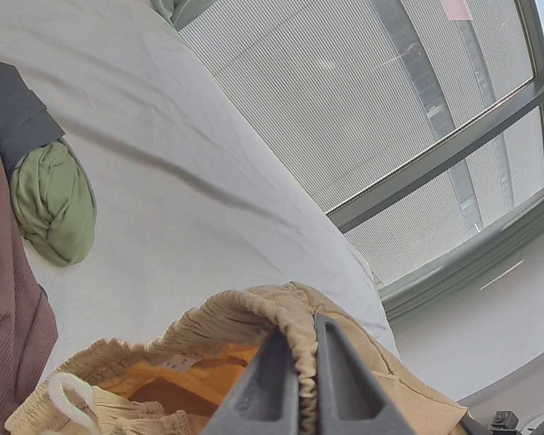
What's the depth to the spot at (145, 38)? 61.8cm.
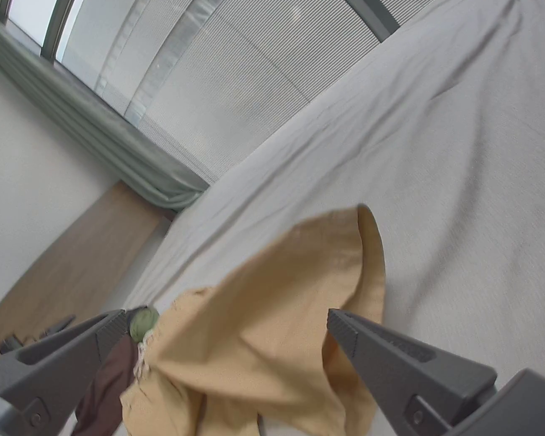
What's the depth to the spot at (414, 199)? 24.0cm.
